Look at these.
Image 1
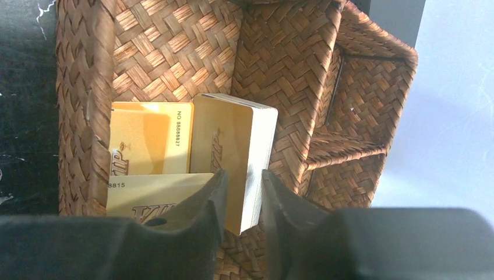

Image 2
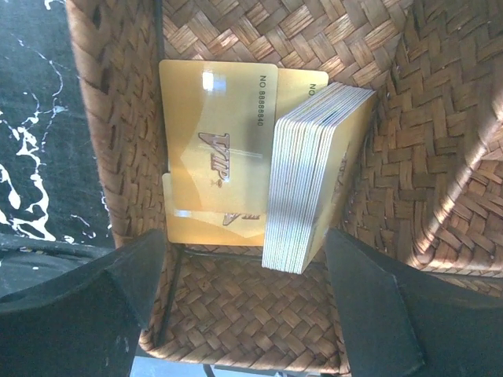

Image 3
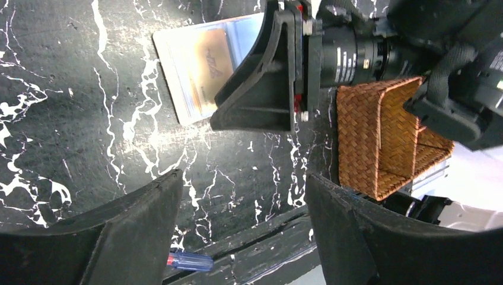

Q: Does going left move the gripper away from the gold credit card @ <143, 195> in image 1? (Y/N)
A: N
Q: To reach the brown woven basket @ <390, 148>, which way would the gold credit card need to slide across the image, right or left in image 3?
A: Right
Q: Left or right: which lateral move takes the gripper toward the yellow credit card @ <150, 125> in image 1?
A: Left
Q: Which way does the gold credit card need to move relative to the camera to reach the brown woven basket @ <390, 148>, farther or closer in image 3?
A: Farther
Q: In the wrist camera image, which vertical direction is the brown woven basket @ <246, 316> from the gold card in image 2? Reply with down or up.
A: Down
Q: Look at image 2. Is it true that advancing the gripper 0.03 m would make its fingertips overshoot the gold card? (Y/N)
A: N
